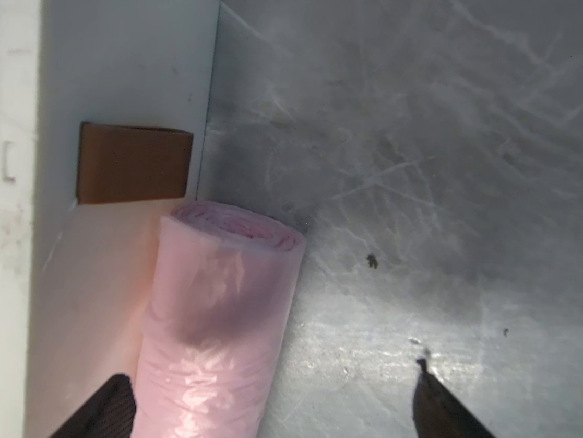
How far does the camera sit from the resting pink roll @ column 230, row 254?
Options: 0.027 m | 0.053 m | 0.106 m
0.106 m

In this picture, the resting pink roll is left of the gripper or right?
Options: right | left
left

